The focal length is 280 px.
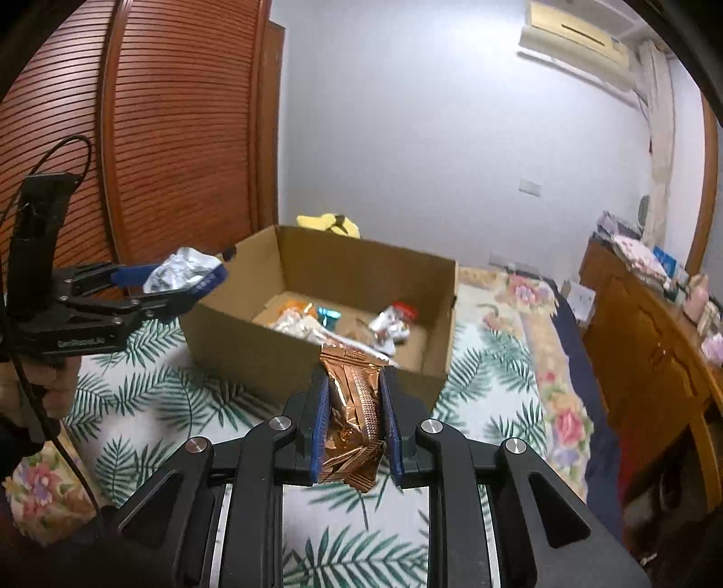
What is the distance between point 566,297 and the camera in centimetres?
151.8

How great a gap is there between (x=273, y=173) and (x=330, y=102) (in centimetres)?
73.0

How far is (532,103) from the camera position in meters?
1.226

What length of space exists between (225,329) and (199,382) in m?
0.118

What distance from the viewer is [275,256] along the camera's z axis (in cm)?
46.7

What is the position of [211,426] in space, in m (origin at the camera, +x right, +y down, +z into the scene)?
(-0.161, 0.142, 0.260)

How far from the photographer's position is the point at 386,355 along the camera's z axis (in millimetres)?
379

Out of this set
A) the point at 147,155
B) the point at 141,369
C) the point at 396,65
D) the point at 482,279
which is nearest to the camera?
the point at 141,369

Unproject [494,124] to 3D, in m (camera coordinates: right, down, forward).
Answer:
(0.940, -1.178, 1.418)

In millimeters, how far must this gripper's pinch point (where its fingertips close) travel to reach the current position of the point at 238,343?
173

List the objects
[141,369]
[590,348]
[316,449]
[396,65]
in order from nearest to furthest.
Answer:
[316,449], [141,369], [590,348], [396,65]

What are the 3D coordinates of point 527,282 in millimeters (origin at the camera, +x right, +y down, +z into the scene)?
(828, -82, 1145)

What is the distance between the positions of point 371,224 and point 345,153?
0.598 meters

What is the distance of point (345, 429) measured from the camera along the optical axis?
9.8 cm

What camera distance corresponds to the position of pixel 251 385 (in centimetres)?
29.9

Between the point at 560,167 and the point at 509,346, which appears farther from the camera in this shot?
the point at 560,167

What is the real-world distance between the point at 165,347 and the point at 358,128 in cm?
195.3

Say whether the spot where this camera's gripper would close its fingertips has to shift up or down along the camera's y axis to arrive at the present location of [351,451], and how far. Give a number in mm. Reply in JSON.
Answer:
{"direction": "down", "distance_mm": 20}

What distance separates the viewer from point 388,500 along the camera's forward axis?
0.696 feet

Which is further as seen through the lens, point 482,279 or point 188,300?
point 482,279

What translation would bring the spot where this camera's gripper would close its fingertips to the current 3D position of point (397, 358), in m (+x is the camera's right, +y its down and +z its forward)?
(0.059, 0.044, 0.251)

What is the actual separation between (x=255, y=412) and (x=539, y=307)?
119.3 centimetres

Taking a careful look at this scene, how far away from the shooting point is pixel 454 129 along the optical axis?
5.059ft

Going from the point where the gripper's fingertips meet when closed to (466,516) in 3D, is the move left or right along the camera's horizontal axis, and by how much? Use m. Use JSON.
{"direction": "right", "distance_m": 0.023}

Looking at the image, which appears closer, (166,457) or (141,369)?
(166,457)

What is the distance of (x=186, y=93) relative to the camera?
0.624 meters

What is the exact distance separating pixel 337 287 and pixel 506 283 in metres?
1.000
